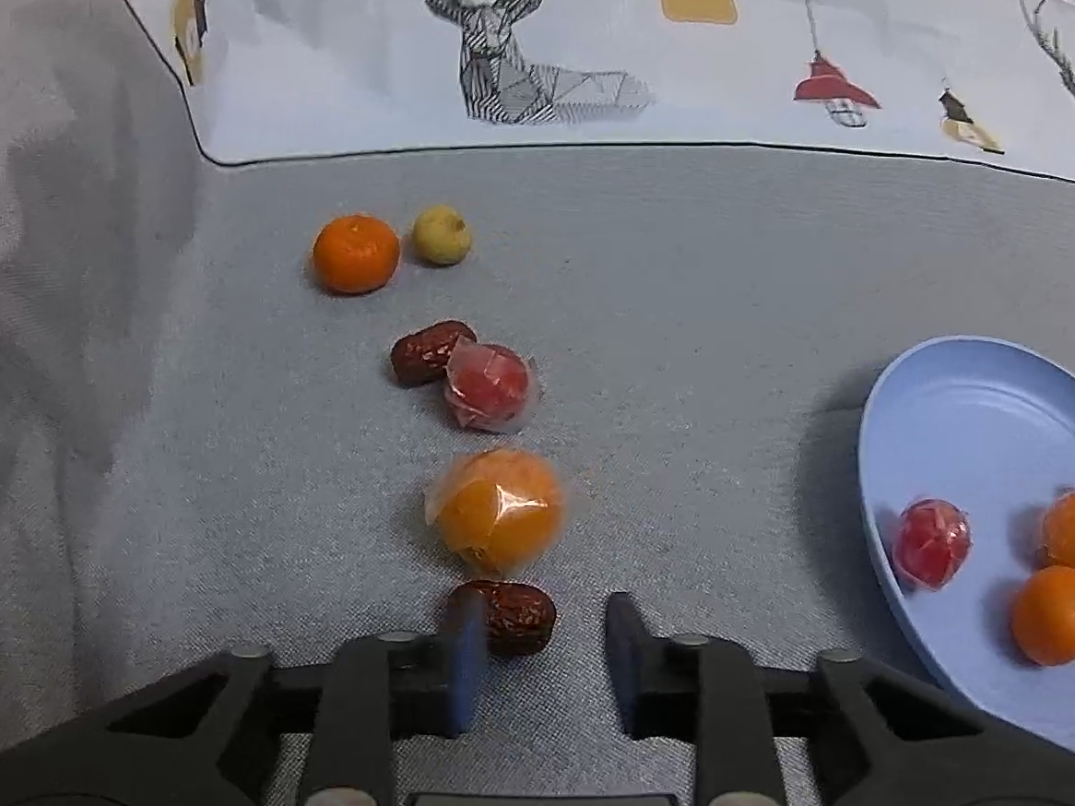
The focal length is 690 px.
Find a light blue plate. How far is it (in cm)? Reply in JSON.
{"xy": [1010, 415], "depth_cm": 27.3}
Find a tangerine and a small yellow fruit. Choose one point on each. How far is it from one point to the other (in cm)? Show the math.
Tangerine: pixel (355, 254), depth ~ 27.6 cm
Small yellow fruit: pixel (442, 235), depth ~ 29.2 cm
Difference across the image ~ 3.7 cm
Depth difference = 29.2 - 27.6 = 1.6 cm
Total distance = sqrt(difference across the image**2 + depth difference**2) = sqrt(3.7**2 + 1.6**2) = 4.0 cm
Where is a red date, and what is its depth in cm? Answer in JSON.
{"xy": [516, 617], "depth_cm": 19.6}
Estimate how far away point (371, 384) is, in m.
0.263
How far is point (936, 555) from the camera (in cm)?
21.0
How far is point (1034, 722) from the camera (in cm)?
19.2
